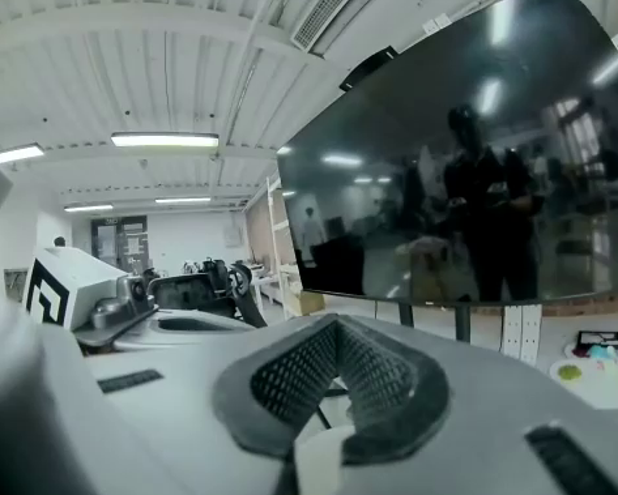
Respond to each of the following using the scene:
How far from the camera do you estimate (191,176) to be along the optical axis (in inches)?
145.29

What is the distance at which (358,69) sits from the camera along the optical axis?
527 millimetres

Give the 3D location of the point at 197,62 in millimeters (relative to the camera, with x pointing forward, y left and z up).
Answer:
(1203, 1051, 1552)

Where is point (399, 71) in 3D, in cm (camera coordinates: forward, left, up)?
(37.7, -23.2, 48.1)

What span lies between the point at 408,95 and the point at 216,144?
7.399 ft

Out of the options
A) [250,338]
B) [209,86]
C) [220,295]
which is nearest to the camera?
[250,338]

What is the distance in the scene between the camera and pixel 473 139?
29.6 cm

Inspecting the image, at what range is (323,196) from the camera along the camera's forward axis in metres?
0.73

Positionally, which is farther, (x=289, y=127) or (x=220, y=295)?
(x=289, y=127)

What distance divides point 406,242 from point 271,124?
8.612ft

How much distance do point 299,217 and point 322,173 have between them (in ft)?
0.79

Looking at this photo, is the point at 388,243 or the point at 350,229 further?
the point at 350,229

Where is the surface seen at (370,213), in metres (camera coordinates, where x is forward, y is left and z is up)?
(0.571, -0.184, 0.101)

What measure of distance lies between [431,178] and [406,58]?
1.154ft

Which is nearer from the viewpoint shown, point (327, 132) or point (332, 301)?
point (327, 132)

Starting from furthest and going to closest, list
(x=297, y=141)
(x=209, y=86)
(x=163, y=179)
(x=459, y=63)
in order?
1. (x=163, y=179)
2. (x=209, y=86)
3. (x=297, y=141)
4. (x=459, y=63)

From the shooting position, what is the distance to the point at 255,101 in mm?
1877

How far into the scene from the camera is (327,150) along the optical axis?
661 millimetres

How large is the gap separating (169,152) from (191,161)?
1138 mm

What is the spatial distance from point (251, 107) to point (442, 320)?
2776mm

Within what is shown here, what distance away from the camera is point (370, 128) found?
1.641 ft

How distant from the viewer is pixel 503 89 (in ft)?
0.68

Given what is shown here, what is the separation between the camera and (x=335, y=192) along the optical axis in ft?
2.21
